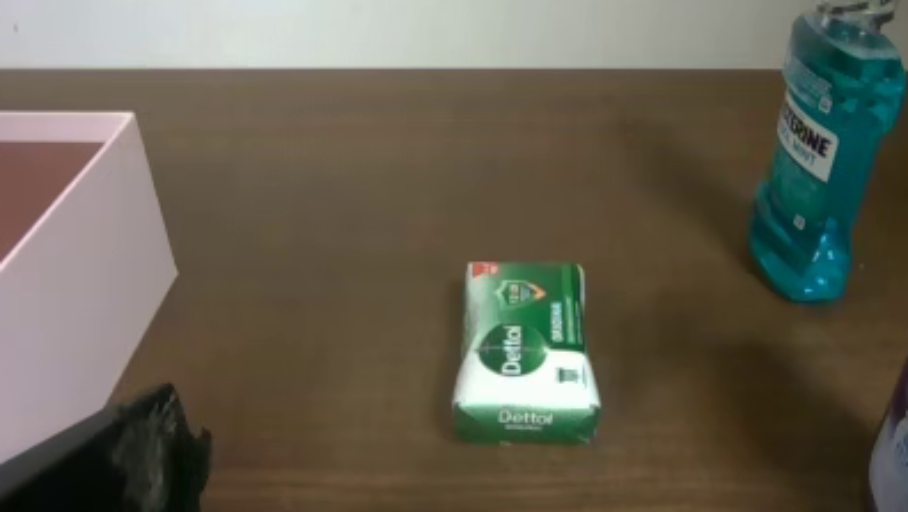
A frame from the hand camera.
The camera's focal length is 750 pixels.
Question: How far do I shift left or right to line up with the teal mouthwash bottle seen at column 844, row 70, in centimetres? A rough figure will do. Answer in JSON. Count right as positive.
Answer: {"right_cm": 13}

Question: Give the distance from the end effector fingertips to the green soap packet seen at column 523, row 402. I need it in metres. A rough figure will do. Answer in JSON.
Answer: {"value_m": 0.20}

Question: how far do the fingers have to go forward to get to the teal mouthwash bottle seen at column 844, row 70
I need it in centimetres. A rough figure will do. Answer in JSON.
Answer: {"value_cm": 24}

